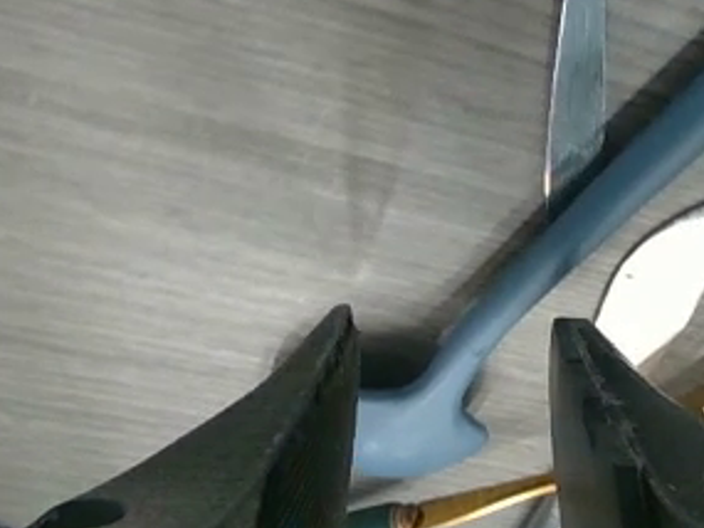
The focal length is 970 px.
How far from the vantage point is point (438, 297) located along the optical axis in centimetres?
16.2

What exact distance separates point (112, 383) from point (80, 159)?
6.6 cm

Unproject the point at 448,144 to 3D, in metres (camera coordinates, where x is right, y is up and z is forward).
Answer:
(0.013, 0.016, 0.131)

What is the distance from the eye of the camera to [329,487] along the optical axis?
10.8cm

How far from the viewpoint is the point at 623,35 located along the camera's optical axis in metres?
0.113

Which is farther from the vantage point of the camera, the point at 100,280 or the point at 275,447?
the point at 100,280

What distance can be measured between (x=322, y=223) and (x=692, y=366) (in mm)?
76

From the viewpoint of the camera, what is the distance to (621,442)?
9.0 cm

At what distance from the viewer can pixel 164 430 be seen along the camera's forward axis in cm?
21.2

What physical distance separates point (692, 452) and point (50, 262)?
0.366ft

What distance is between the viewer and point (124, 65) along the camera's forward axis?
0.411 feet

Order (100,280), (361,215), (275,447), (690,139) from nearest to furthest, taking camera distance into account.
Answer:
1. (275,447)
2. (690,139)
3. (361,215)
4. (100,280)

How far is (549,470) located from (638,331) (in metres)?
0.060

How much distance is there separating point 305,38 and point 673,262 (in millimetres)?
69

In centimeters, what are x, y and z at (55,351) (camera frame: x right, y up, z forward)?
(-5.3, -1.6, 18.7)

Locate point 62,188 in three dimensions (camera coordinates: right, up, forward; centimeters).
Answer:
(-4.2, 1.1, 14.7)

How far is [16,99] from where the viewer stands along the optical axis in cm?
13.2

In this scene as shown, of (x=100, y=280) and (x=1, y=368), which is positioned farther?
(x=1, y=368)

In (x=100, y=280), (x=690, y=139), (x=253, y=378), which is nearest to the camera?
(x=690, y=139)

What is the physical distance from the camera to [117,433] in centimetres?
21.4

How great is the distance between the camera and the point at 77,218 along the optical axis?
0.501 feet

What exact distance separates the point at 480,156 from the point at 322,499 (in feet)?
0.176

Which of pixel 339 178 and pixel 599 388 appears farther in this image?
pixel 339 178
